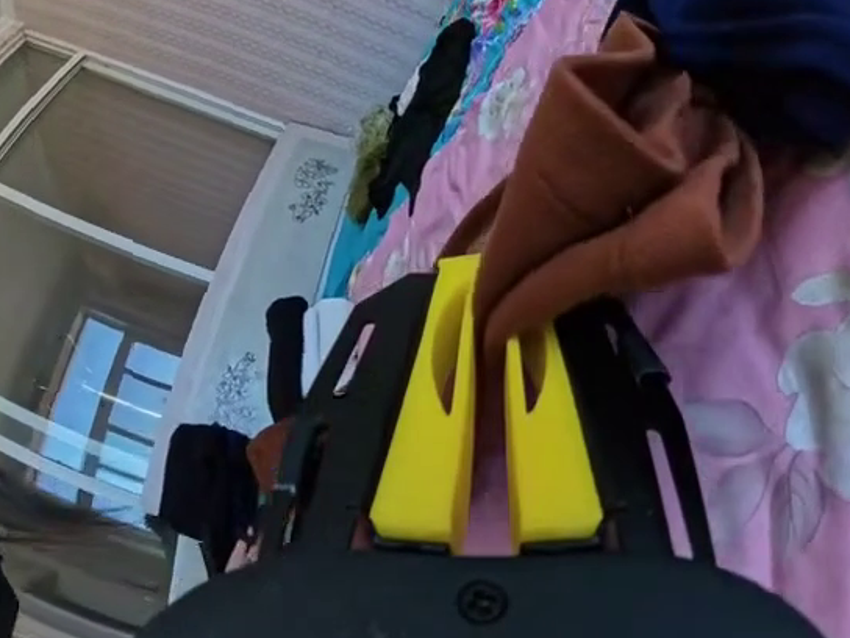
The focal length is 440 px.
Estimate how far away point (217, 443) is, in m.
0.804
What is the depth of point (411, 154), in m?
0.976
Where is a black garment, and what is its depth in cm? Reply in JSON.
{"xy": [444, 72], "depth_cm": 91.3}
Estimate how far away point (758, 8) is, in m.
0.137
